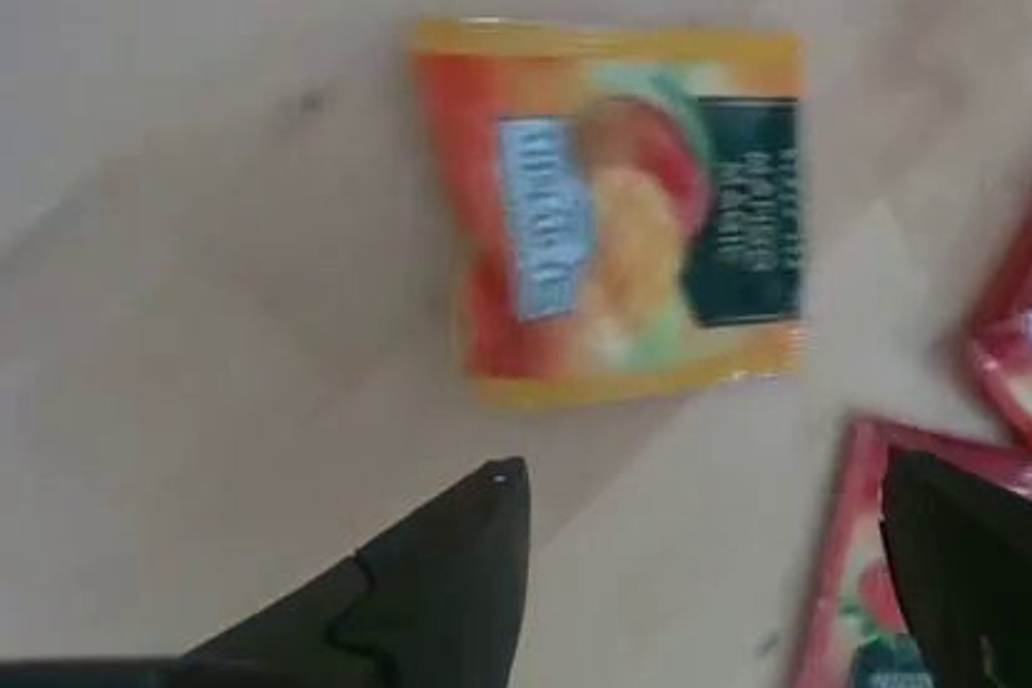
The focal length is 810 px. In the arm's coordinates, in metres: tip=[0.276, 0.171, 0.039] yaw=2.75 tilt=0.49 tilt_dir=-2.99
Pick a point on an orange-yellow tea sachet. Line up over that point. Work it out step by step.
Orange-yellow tea sachet: at (614, 133)
Spot straight below the gripper: (594, 424)
Offset right in the image ≈ 0.001 m
Offset up in the image ≈ 0.049 m
Image right, in the arm's axes = (cos(yaw), sin(yaw)) = (cos(2.75), sin(2.75)) = (-0.924, 0.382)
Image up, in the arm's axes = (-sin(yaw), cos(yaw)) = (-0.382, -0.924)
Move = offset right × image right + offset up × image up = 0.001 × (-0.924, 0.382) + 0.049 × (-0.382, -0.924) = (-0.020, -0.045) m
Goal = tip + move = (0.276, 0.171) + (-0.020, -0.045) = (0.256, 0.126) m
Distance to move = √((-0.020)² + (-0.045)²) = 0.049 m
Already lined up (within 0.02 m)? 0.049 ≥ 0.02, so no
